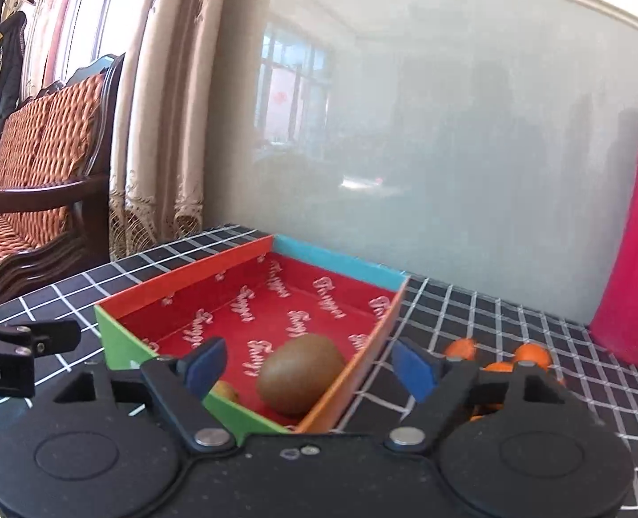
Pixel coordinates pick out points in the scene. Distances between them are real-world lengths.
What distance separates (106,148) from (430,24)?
2.375 ft

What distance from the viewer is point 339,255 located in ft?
1.191

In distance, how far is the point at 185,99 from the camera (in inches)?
22.22

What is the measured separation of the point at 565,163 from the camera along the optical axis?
38.9 centimetres

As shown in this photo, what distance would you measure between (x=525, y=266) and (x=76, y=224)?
3.042 ft

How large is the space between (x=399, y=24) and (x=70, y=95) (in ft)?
2.972

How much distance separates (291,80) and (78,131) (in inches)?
22.05

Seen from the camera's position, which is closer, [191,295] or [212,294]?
[191,295]

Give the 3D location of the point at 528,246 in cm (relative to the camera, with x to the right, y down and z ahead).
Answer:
(33.1, -2.0, 44.7)

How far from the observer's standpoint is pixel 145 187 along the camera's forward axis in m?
0.573

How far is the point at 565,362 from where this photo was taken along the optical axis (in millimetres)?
299

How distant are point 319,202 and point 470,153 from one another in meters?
0.276

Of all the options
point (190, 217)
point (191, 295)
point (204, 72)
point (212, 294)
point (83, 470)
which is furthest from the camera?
point (190, 217)

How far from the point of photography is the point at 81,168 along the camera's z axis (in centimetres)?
62.7

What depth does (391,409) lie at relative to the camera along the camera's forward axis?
0.755ft

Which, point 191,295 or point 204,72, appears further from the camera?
point 204,72

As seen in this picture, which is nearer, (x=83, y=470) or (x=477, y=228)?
(x=83, y=470)

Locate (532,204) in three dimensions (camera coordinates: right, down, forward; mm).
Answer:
(330, -85, 431)

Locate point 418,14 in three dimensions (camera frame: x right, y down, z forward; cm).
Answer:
(16.9, -40.8, 42.3)

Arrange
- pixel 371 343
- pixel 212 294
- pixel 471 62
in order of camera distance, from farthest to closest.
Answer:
1. pixel 471 62
2. pixel 212 294
3. pixel 371 343

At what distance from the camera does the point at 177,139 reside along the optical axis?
602mm

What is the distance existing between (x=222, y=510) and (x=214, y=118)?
0.731m

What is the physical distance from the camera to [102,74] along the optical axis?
0.617 m
